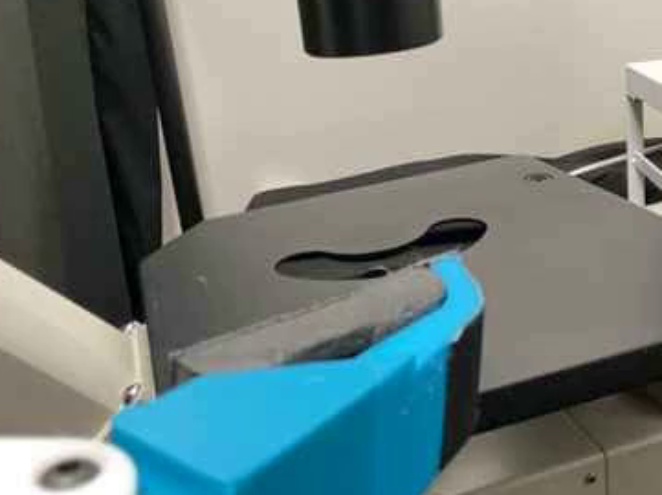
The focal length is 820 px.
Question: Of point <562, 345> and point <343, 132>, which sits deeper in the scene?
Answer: point <343, 132>

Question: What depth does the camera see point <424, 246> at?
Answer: 31.0 centimeters

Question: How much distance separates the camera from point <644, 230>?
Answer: 28.9 centimeters

